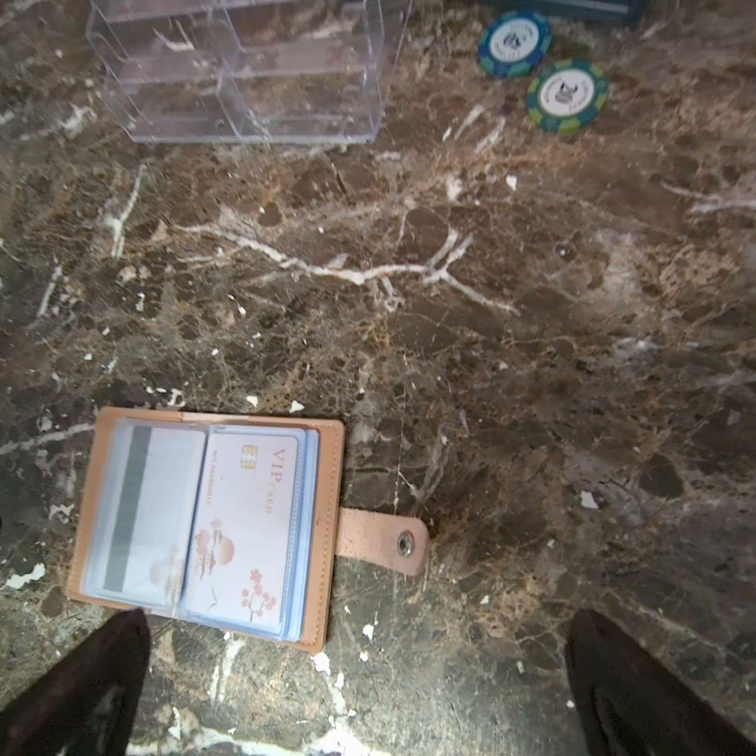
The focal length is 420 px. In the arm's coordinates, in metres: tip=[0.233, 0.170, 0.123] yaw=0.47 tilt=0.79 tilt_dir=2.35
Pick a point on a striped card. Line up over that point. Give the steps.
Striped card: pixel (146, 511)
Where the gripper would land: (422, 574)
Offset right in the image ≈ -0.152 m
Offset up in the image ≈ 0.029 m
Image right, in the arm's axes = (cos(yaw), sin(yaw)) = (cos(0.47), sin(0.47)) = (0.892, 0.453)
Image up, in the arm's axes = (-sin(yaw), cos(yaw)) = (-0.453, 0.892)
Move = offset right * image right + offset up * image up = -0.152 * (0.892, 0.453) + 0.029 * (-0.453, 0.892) = (-0.149, -0.043) m
Goal = tip + move = (0.233, 0.170) + (-0.149, -0.043) = (0.084, 0.127) m
Length of the move = sqrt((-0.149)^2 + (-0.043)^2) = 0.155 m
Lined up before the move (within 0.02 m)? 0.155 >= 0.02, so no
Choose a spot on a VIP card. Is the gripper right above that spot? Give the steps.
VIP card: pixel (244, 523)
Where the gripper would land: (422, 574)
Offset right in the image ≈ -0.090 m
Offset up in the image ≈ 0.022 m
Image right, in the arm's axes = (cos(yaw), sin(yaw)) = (cos(0.47), sin(0.47)) = (0.892, 0.453)
Image up, in the arm's axes = (-sin(yaw), cos(yaw)) = (-0.453, 0.892)
Move = offset right * image right + offset up * image up = -0.090 * (0.892, 0.453) + 0.022 * (-0.453, 0.892) = (-0.090, -0.021) m
Goal = tip + move = (0.233, 0.170) + (-0.090, -0.021) = (0.143, 0.149) m
Length of the move = sqrt((-0.090)^2 + (-0.021)^2) = 0.092 m
Lined up (within 0.02 m)? 0.092 >= 0.02, so no
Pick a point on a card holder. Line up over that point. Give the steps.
Card holder: pixel (205, 517)
Where the gripper would land: (422, 574)
Offset right in the image ≈ -0.113 m
Offset up in the image ≈ 0.025 m
Image right, in the arm's axes = (cos(yaw), sin(yaw)) = (cos(0.47), sin(0.47)) = (0.892, 0.453)
Image up, in the arm's axes = (-sin(yaw), cos(yaw)) = (-0.453, 0.892)
Move = offset right * image right + offset up * image up = -0.113 * (0.892, 0.453) + 0.025 * (-0.453, 0.892) = (-0.112, -0.029) m
Goal = tip + move = (0.233, 0.170) + (-0.112, -0.029) = (0.121, 0.141) m
Length of the move = sqrt((-0.112)^2 + (-0.029)^2) = 0.116 m
Lined up before the move (within 0.02 m)? 0.116 >= 0.02, so no
